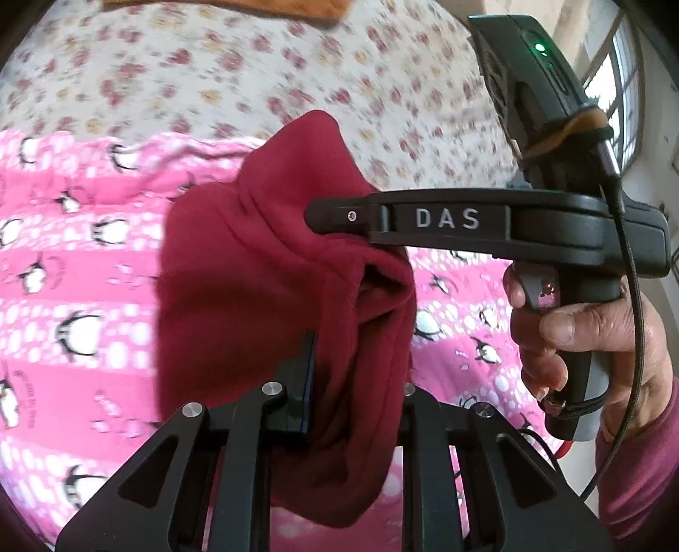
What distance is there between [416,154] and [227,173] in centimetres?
36.2

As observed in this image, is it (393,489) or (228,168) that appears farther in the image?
(228,168)

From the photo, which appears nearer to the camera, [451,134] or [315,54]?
[315,54]

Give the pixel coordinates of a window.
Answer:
[624,106]

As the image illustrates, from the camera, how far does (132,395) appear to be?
13.6cm

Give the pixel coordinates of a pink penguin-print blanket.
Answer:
(63, 276)

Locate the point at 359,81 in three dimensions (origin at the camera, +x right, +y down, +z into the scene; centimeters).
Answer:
(3.9, -32.3, 34.0)

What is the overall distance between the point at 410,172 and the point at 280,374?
477 mm

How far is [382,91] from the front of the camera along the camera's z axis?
369 mm

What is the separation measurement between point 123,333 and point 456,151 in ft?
2.21

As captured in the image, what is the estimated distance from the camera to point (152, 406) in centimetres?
14.0

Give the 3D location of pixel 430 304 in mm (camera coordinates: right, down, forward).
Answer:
(137, 38, 360)

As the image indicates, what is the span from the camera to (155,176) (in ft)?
0.81

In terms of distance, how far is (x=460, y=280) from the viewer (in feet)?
1.43

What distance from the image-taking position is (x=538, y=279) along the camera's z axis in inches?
2.81

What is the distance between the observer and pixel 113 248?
0.21 meters

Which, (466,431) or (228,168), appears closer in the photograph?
(466,431)

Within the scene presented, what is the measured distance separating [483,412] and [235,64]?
1.391 ft

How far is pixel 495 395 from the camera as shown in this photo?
275mm

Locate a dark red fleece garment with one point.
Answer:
(254, 271)
